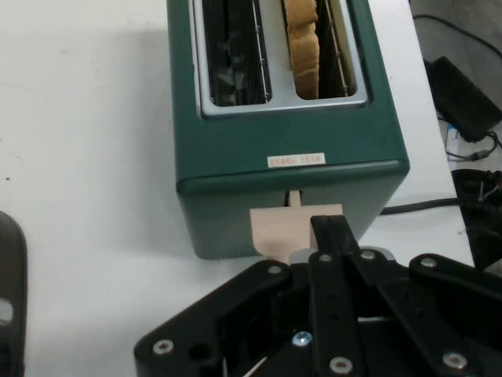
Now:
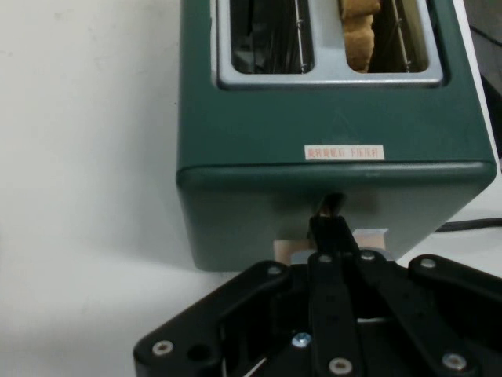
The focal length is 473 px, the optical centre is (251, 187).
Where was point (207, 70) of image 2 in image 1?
[193, 104]
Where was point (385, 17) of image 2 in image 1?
[329, 50]
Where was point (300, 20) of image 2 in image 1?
[262, 59]
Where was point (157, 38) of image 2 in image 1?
[150, 66]
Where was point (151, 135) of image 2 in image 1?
[151, 149]
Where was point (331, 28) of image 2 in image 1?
[284, 67]
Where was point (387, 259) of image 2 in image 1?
on the gripper
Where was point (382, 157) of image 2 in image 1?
[323, 161]
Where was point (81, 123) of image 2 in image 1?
[91, 143]
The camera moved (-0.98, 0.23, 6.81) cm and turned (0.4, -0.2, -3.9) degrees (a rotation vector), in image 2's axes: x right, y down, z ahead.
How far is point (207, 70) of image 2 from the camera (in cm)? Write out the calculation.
Match in image 1: (193, 104)
Lens distortion: small
Corrected for the turn = (193, 104) rotated by (-0.4, 0.2, 3.9) degrees = (200, 104)
Shift in y = 104 − 70 = 34 px
Pixels from centre = 104 − 187 = -83 px
Depth = (focal length × move down − pixels from centre × move ahead) / shift = (473 × 0.23 − (-83) × 6.81) / 34 = (108.79 − (-565.23)) / 34 = 674.02 / 34 = 19.8 cm
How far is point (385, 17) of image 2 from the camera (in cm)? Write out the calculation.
Match in image 1: (329, 50)
Lens distortion: small
Corrected for the turn = (329, 50) rotated by (-0.4, 0.2, 3.9) degrees = (340, 59)
Shift in x = 340 − 385 = -45 px
Pixels from centre = 340 − 251 = 89 px
Depth = (focal length × move right − pixels from centre × move ahead) / shift = (473 × (-0.98) − 89 × 6.81) / (-45) = (-463.54 − 606.09) / (-45) = -1069.63 / (-45) = 23.8 cm
